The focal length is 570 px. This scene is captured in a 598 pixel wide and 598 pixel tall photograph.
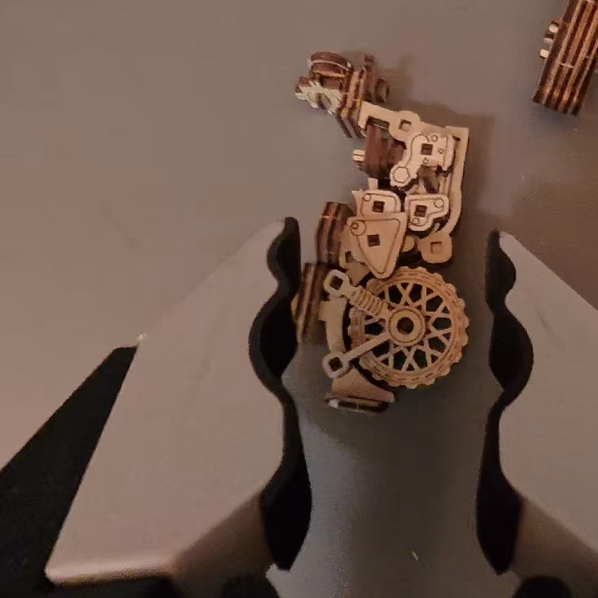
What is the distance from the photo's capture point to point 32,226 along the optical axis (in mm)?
184

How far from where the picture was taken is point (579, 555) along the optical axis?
2.39 inches

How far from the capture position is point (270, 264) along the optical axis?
11.9cm

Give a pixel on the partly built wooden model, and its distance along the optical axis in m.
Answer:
[405,325], 0.154 m

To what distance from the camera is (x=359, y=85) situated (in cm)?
16.7

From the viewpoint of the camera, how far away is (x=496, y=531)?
0.075 m

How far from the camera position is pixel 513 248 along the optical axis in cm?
11.6

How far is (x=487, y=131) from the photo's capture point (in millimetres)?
185
